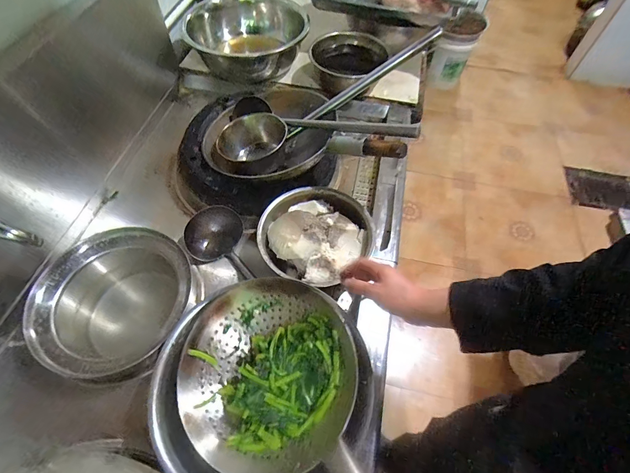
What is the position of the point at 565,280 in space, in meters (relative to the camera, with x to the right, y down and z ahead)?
(0.309, 0.054, 0.409)

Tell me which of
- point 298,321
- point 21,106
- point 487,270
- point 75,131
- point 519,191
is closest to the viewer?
point 298,321

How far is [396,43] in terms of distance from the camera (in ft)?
3.54

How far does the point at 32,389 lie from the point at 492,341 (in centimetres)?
82.4

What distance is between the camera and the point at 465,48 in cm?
204.0

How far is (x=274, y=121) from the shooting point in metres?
0.83

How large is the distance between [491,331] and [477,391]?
3.282 feet

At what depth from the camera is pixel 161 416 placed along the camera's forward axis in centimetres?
51.5

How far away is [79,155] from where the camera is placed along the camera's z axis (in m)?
1.14

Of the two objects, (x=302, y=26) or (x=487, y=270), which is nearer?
(x=302, y=26)

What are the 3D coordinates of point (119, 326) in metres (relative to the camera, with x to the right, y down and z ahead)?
(-0.442, 0.204, 0.749)

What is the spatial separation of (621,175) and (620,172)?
22 millimetres

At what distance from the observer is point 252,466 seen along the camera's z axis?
45.7 centimetres

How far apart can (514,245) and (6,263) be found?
6.085 feet

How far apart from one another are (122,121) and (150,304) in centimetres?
70.0

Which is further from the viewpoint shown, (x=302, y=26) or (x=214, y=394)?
(x=302, y=26)

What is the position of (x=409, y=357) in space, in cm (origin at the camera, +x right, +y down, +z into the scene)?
(37.8, 48.4, 133.2)

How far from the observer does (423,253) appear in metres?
1.64

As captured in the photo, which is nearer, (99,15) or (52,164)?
(99,15)

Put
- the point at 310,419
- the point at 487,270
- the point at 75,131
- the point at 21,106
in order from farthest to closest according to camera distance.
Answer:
the point at 487,270 → the point at 75,131 → the point at 21,106 → the point at 310,419

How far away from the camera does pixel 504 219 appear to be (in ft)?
5.74

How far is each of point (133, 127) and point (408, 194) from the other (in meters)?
1.32

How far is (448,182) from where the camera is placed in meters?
1.90
